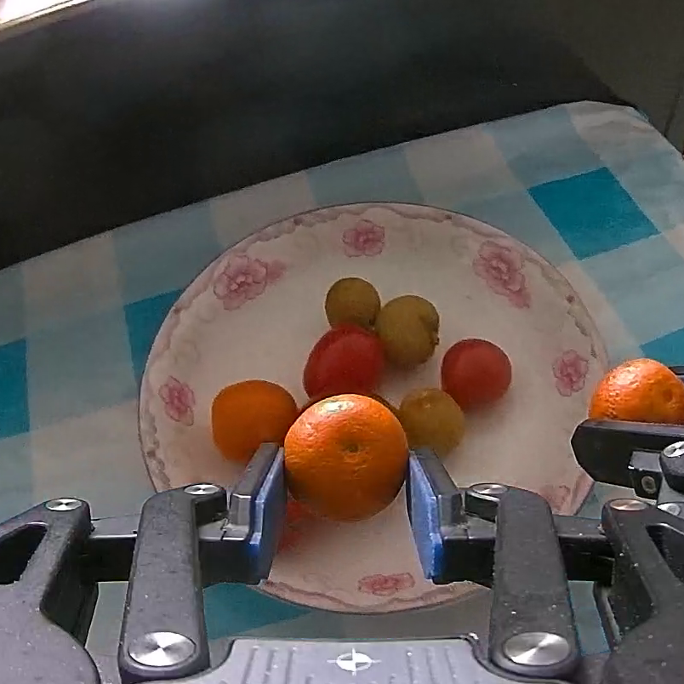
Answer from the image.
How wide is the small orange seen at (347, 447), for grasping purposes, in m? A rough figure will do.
0.03
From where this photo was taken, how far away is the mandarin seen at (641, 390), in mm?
167
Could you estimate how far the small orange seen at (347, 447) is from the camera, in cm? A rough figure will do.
14
